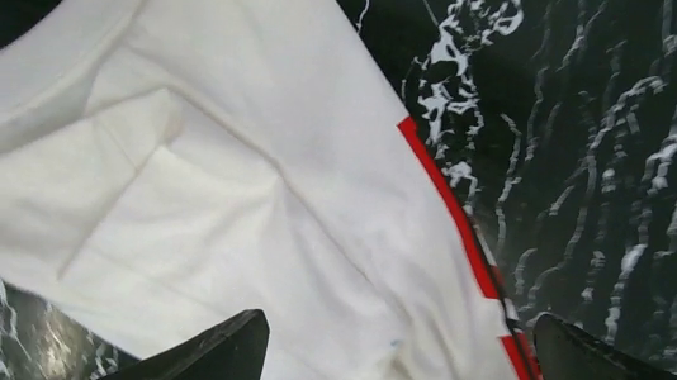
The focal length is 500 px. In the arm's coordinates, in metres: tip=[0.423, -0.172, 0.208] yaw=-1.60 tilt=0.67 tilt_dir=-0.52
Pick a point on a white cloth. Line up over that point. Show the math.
White cloth: pixel (209, 162)
Spot straight below the gripper: (302, 213)
Error right in the image: about -0.053 m
Error up in the image: about 0.032 m
Image right, in the arm's axes = (cos(yaw), sin(yaw)) = (cos(-1.60), sin(-1.60)) = (-0.029, -1.000)
Image up, in the arm's axes = (-sin(yaw), cos(yaw)) = (1.000, -0.029)
Move = error right * image right + error up * image up = -0.053 * (-0.029, -1.000) + 0.032 * (1.000, -0.029) = (0.034, 0.052) m
Target = tip + move = (0.423, -0.172) + (0.034, 0.052) = (0.457, -0.120) m
Distance to move = sqrt(0.034^2 + 0.052^2) = 0.062 m
Lined up to begin with (within 0.02 m)? 0.062 >= 0.02, so no
